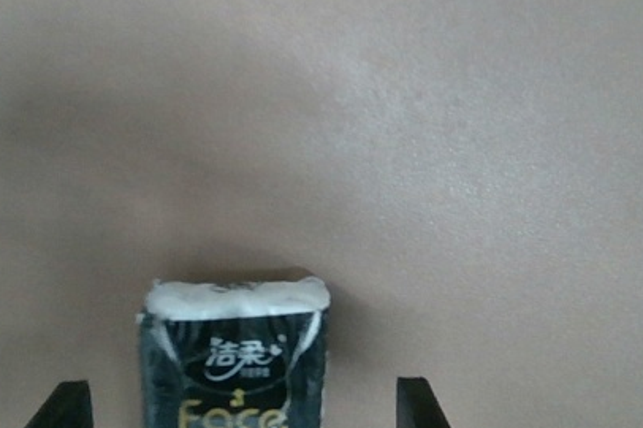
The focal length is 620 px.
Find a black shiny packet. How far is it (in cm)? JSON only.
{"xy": [235, 395], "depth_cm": 17.1}
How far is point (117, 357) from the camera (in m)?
0.197
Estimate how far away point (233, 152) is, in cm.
19.0
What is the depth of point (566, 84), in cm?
19.0
